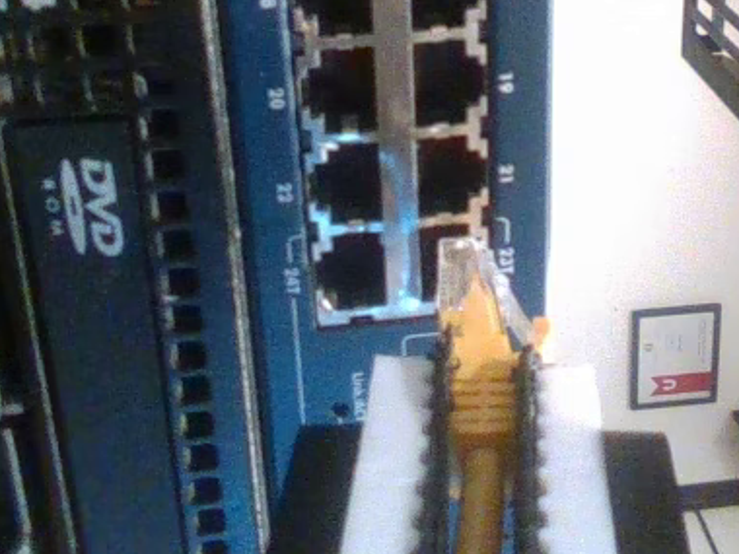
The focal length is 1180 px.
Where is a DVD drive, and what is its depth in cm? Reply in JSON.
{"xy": [104, 310], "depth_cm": 15.5}
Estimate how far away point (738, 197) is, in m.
4.622
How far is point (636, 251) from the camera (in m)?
4.725
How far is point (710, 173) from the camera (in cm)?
456.6
